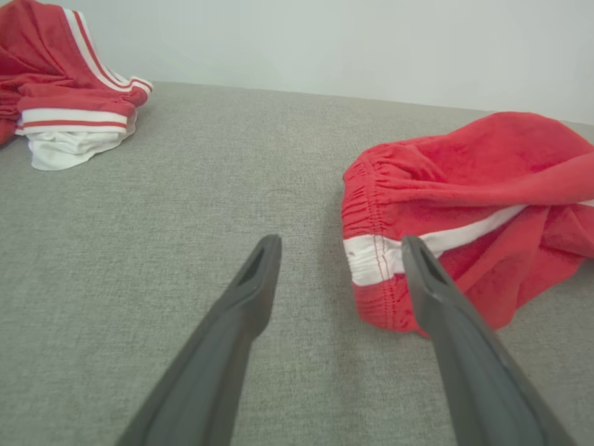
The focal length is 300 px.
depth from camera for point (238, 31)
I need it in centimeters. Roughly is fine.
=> About 52 cm
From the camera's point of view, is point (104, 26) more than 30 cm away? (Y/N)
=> Y
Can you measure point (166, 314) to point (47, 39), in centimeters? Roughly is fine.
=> About 27 cm
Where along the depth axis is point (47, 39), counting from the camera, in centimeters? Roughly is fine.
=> About 26 cm
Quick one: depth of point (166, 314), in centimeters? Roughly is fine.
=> About 16 cm
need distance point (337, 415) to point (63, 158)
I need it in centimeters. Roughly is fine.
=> About 26 cm
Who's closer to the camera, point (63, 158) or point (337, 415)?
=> Point (337, 415)
